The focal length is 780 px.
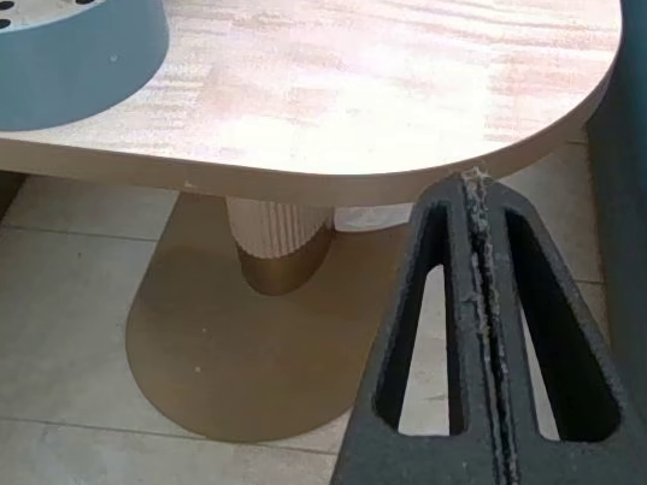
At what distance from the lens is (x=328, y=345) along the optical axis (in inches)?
42.12

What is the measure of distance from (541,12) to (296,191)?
0.494 feet

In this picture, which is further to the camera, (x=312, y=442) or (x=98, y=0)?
(x=312, y=442)

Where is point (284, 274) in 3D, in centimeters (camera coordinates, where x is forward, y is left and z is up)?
(112.0, 5.1, -4.6)

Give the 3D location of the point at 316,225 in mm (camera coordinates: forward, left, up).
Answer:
(1121, 7, 24)

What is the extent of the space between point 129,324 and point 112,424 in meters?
0.151

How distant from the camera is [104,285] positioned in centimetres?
116.2

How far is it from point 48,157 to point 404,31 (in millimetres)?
165

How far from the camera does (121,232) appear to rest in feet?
4.019

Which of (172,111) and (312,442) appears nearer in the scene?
(172,111)

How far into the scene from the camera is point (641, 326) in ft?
2.419

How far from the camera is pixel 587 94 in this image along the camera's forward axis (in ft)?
1.080

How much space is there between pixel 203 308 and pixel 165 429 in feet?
0.603

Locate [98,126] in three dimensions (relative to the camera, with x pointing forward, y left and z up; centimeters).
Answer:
(34.0, 9.3, 4.9)

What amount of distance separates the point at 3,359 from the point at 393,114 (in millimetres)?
917

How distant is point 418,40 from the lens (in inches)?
14.01

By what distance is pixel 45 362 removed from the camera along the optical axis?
108.4 cm

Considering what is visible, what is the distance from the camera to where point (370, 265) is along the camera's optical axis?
1.147m

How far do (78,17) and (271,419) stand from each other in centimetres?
75.3

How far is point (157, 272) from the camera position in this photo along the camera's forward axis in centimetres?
116.9
